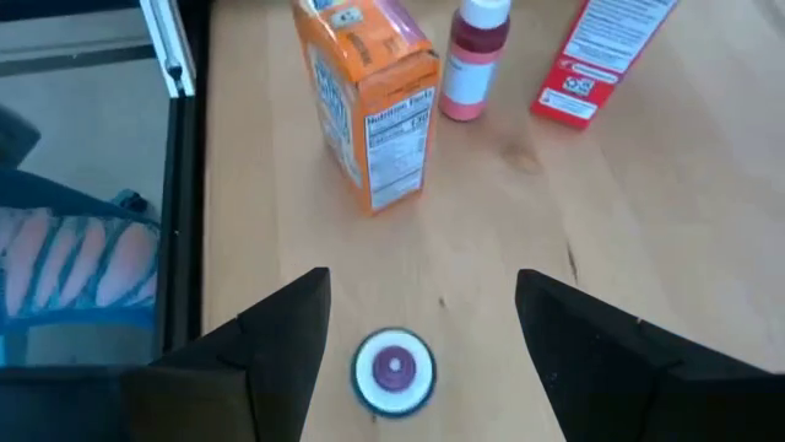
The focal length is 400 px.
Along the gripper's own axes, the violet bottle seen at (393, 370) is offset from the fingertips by 10 millimeters left, 41 millimeters down and 14 millimeters forward.
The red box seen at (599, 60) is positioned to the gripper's right.
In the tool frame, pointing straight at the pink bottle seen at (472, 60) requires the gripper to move up.
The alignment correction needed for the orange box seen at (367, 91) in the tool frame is 20 millimeters left and 47 millimeters up.
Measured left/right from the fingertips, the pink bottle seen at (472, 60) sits 39 millimeters right.
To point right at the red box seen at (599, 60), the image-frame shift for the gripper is up.
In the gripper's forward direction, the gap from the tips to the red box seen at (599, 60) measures 160 millimeters.
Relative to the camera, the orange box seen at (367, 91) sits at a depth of 161 millimeters.
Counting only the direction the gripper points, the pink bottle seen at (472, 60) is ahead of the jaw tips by 167 millimeters.
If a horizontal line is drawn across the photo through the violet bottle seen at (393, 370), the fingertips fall above it.
